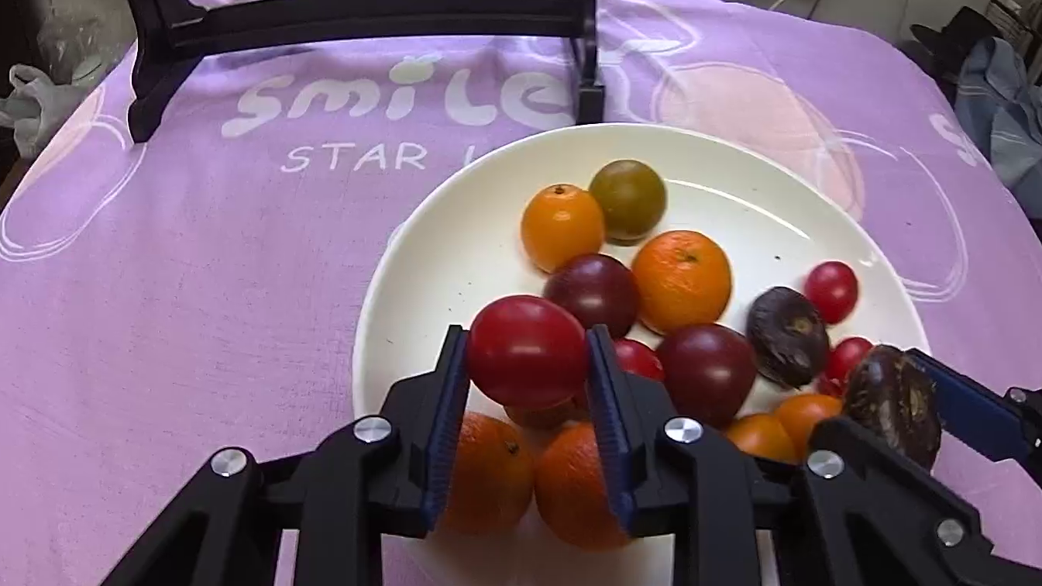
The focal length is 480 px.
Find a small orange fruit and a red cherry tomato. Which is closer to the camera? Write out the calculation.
Small orange fruit: at (564, 222), depth ~ 19.5 cm
Red cherry tomato: at (525, 348), depth ~ 10.8 cm
Depths: 10.8 < 19.5
Closer to the camera: red cherry tomato
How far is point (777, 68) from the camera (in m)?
0.347
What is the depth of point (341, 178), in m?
0.247
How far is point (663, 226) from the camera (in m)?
0.238
